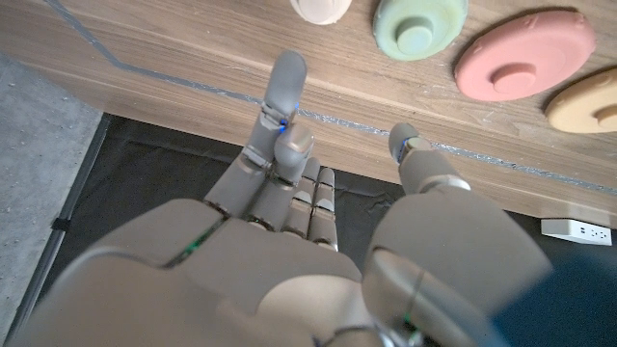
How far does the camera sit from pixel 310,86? 0.282 metres
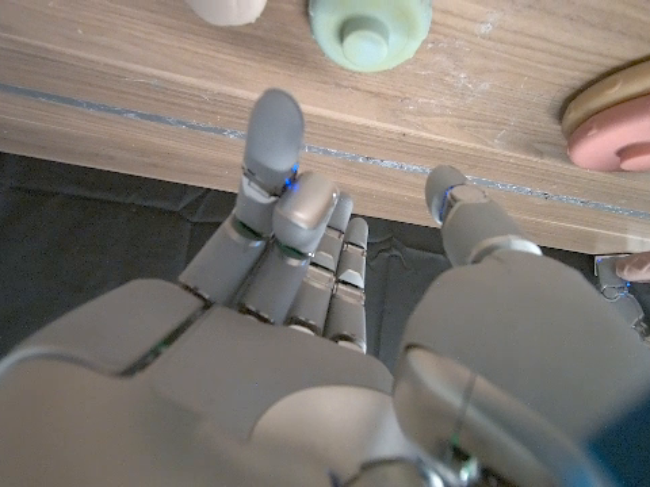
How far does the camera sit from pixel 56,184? 0.543 metres
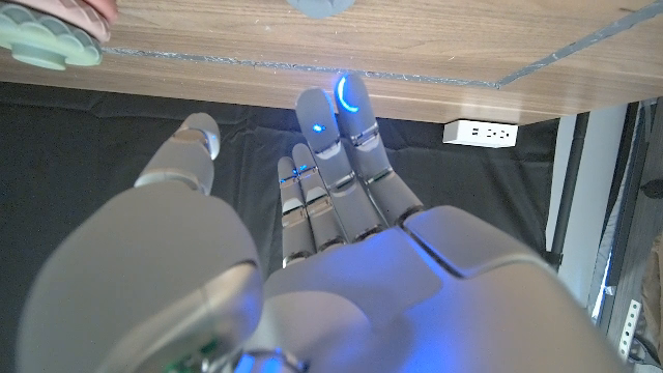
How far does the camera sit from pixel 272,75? 0.378 metres
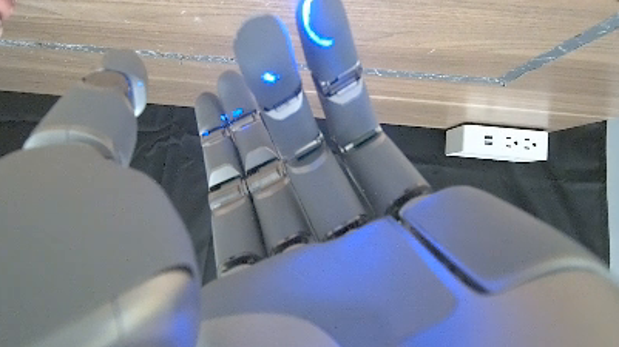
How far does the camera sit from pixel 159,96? 0.561 metres
